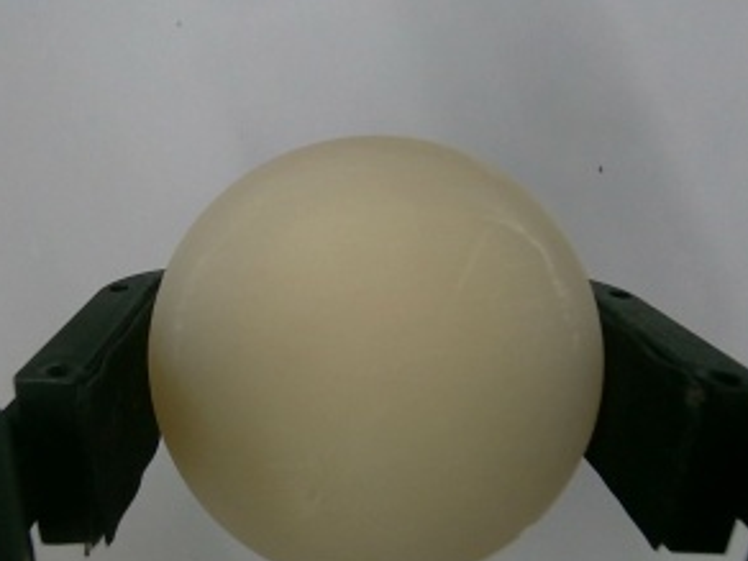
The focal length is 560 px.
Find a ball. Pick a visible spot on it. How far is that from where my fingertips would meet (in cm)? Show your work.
Where the fingertips would meet: at (348, 296), depth ~ 11.2 cm
Ball: at (377, 344), depth ~ 7.1 cm
Forward = object depth - fingertip depth = 7.1 - 11.2 = -4.1 cm
Right of the fingertips ~ 0.1 cm
Down from the fingertips ~ 0.4 cm
Straight-line distance = sqrt(forward**2 + right**2 + down**2) = sqrt((-4.1)**2 + 0.1**2 + 0.4**2) = 4.1 cm
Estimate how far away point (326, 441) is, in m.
0.073
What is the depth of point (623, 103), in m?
0.168
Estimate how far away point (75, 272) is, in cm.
17.4
